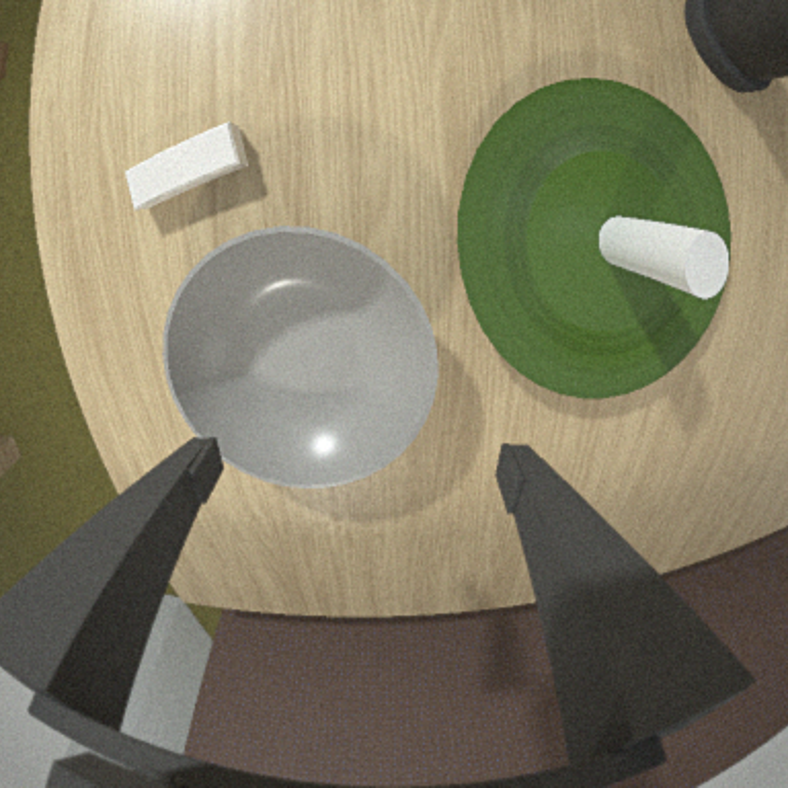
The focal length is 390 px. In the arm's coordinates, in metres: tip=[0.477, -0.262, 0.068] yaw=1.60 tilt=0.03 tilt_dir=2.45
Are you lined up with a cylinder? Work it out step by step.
Cylinder: pixel (667, 253)
Where the gripper would land: (369, 328)
Offset right in the picture ≈ 0.142 m
Offset up in the picture ≈ 0.067 m
Picture right, in the arm's axes = (cos(yaw), sin(yaw)) = (cos(1.60), sin(1.60)) = (-0.029, 1.000)
Picture up, in the arm's axes = (-sin(yaw), cos(yaw)) = (-1.000, -0.029)
Move = offset right × picture right + offset up × picture up = 0.142 × (-0.029, 1.000) + 0.067 × (-1.000, -0.029) = (-0.071, 0.140) m
New position = tip + move = (0.477, -0.262) + (-0.071, 0.140) = (0.406, -0.122) m
Length of the move = √((-0.071)² + 0.140²) = 0.157 m
Lined up (within 0.02 m)? 0.157 ≥ 0.02, so no
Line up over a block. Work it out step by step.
Block: pixel (187, 165)
Where the gripper would land: (369, 328)
Offset right in the picture ≈ -0.102 m
Offset up in the picture ≈ 0.105 m
Picture right, in the arm's axes = (cos(yaw), sin(yaw)) = (cos(1.60), sin(1.60)) = (-0.029, 1.000)
Picture up, in the arm's axes = (-sin(yaw), cos(yaw)) = (-1.000, -0.029)
Move = offset right × picture right + offset up × picture up = -0.102 × (-0.029, 1.000) + 0.105 × (-1.000, -0.029) = (-0.102, -0.105) m
New position = tip + move = (0.477, -0.262) + (-0.102, -0.105) = (0.375, -0.367) m
Length of the move = √((-0.102)² + (-0.105)²) = 0.146 m
Lined up before moving (within 0.02 m)? 0.146 ≥ 0.02, so no
